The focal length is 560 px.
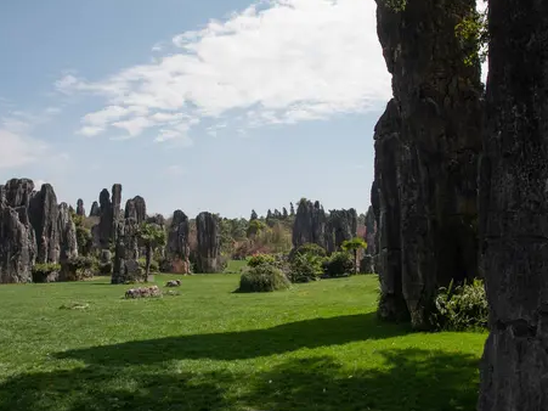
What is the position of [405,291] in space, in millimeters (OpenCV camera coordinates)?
(3508, 2294, 15254)

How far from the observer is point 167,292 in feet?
98.2

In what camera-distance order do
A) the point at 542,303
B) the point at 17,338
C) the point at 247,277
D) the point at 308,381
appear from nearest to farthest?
the point at 542,303 < the point at 308,381 < the point at 17,338 < the point at 247,277

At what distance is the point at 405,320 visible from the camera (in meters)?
16.2

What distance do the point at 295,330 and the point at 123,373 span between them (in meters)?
6.18

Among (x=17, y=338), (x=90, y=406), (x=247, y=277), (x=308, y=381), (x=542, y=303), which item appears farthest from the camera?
(x=247, y=277)

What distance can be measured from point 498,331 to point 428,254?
9.50 meters

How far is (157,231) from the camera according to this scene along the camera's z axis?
148ft

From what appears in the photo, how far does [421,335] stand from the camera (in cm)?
1389

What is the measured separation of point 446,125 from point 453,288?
4600 mm

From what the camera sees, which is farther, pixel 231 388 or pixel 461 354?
pixel 461 354

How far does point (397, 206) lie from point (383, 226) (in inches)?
30.3

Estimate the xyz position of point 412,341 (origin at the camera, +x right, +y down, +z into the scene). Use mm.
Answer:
(3132, 3070, 12935)

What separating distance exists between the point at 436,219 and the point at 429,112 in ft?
10.1

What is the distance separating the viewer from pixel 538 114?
18.0 ft

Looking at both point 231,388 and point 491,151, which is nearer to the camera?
point 491,151

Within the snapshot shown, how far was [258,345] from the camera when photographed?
508 inches

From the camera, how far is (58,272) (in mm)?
48513

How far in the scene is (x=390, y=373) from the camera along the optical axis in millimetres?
9909

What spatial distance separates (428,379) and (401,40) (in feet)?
34.4

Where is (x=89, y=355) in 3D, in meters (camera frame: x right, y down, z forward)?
(-3.92, 3.18, 11.75)

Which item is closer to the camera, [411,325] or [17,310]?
[411,325]

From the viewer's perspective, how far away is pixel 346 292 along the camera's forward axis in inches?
1129
